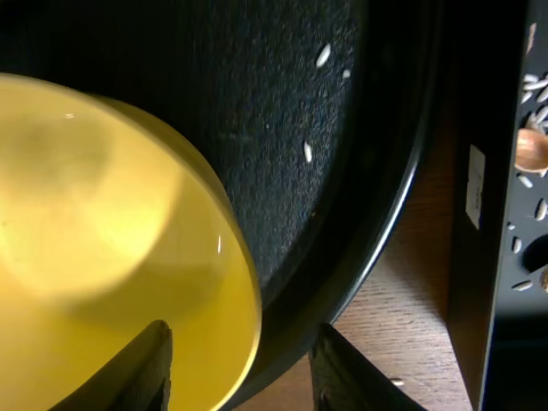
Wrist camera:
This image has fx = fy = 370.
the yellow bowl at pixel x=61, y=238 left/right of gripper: Left
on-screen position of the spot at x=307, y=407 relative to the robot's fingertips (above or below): Below
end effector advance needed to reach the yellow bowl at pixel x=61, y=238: 51 millimeters
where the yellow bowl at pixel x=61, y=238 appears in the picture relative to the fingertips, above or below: Above
